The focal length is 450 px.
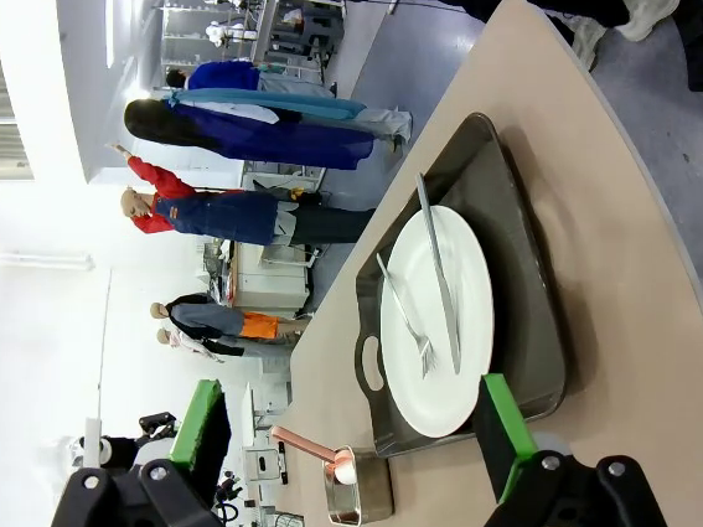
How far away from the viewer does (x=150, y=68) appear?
447.3 centimetres

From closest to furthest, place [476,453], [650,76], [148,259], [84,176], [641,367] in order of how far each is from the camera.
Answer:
1. [641,367]
2. [476,453]
3. [650,76]
4. [84,176]
5. [148,259]

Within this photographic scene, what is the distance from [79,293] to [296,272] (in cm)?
266.2

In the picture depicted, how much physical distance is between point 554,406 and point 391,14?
3073 millimetres

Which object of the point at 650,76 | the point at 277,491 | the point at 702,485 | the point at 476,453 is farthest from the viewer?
the point at 277,491

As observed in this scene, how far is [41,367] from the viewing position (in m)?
4.11

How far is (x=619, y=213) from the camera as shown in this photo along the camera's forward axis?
27.9 centimetres

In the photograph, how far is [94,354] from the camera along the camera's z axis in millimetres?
4453

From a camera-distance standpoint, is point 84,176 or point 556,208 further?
point 84,176

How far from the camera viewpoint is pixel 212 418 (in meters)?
0.12

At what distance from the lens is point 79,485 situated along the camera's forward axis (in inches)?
3.14

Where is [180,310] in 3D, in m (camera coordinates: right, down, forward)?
(-1.685, 0.459, 4.206)

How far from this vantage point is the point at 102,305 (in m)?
4.74

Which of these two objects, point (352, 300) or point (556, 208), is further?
point (352, 300)

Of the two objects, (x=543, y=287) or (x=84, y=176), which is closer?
(x=543, y=287)

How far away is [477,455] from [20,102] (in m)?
4.33

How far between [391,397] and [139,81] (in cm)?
509.2

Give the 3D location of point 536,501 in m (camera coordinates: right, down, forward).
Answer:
(0.038, 0.049, 0.079)

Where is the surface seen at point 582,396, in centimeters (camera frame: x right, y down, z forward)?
(17.4, 10.0, 29.9)

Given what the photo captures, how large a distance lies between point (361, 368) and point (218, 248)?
4354 mm

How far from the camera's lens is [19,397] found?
3855mm

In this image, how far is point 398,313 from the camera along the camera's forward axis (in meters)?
0.58

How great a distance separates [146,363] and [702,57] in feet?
17.34
